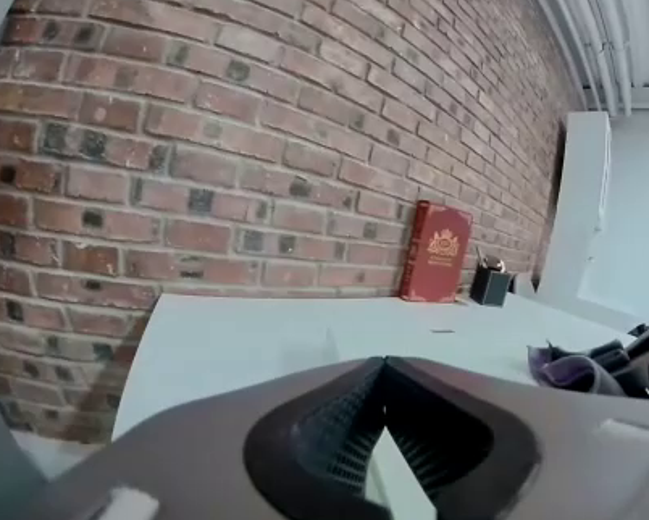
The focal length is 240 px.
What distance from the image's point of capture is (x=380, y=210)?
0.572 meters

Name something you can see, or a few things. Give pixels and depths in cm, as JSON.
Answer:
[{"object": "cloth", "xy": [573, 365], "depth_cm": 17.3}]

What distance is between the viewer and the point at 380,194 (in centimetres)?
56.0

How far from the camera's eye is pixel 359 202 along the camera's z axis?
1.774 feet

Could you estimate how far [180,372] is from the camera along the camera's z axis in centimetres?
25.9

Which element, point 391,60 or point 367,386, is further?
point 391,60

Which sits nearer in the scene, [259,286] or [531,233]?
[259,286]

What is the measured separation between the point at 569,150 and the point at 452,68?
121.7 centimetres

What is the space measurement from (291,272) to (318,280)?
6.8 centimetres

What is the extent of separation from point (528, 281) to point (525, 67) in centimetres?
120.5

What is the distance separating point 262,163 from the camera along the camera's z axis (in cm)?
43.7

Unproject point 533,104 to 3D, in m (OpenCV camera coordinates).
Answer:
(1.023, -0.805, 0.793)

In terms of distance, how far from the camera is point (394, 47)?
0.457 metres

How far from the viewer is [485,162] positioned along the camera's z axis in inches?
27.96

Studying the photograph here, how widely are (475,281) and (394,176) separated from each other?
1.588ft

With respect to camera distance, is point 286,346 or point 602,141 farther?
point 602,141

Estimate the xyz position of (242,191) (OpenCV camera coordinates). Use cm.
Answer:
(-15.0, -12.1, 43.7)

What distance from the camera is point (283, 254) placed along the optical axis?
0.502 meters
